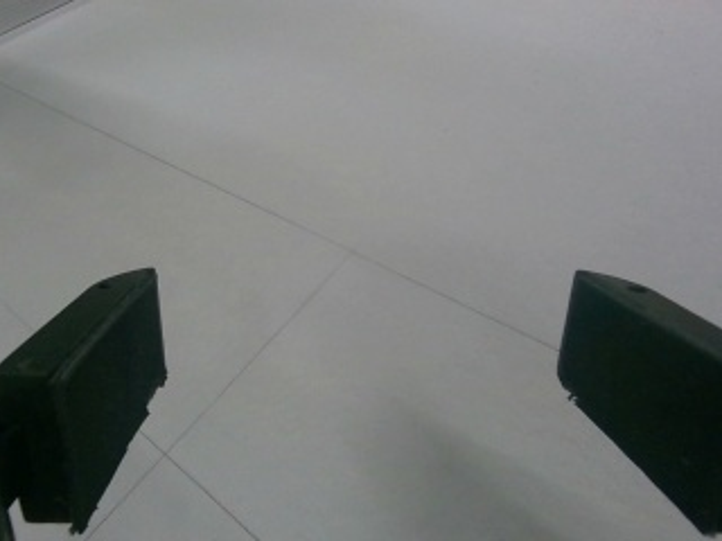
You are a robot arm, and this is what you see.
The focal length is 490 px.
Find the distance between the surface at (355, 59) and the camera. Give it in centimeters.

27.0

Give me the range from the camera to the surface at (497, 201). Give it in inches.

7.6

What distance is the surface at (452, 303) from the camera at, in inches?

6.4

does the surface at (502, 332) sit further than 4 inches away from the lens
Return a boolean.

true

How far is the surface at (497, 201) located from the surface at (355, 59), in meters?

0.131

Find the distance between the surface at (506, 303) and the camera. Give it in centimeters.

16.2

